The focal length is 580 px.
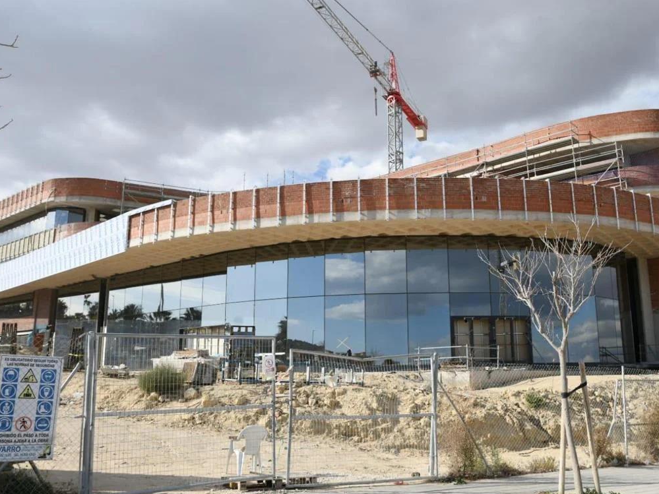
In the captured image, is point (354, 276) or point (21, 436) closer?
point (21, 436)

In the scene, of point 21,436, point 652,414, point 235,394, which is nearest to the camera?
point 21,436

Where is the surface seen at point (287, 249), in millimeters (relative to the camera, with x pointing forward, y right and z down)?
(26133, -1892, 122)

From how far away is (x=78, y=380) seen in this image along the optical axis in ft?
80.4

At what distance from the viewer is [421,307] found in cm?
2426

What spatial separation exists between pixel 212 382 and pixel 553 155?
907 inches

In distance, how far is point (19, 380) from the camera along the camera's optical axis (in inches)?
298

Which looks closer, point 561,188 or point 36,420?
point 36,420

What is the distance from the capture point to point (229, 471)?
11.0 m

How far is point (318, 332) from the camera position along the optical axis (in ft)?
82.1

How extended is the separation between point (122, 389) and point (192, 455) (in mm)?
6850

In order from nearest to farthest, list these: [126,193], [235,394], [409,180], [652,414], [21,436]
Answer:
1. [21,436]
2. [652,414]
3. [235,394]
4. [409,180]
5. [126,193]

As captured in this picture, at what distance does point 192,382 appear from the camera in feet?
49.3

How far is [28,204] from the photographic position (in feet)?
134

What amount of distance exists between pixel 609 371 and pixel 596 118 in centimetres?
1305

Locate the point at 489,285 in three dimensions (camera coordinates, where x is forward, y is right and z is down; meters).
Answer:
(24.36, 6.81, 1.65)

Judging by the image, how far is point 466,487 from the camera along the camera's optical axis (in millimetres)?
9094

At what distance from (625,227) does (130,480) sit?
68.4 feet

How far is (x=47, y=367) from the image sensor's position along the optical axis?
7.83 m

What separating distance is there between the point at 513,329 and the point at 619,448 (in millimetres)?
12401

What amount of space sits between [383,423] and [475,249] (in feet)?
36.7

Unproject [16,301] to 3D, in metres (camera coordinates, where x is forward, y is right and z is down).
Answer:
(40.69, -21.62, 3.80)

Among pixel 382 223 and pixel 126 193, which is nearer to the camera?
pixel 382 223
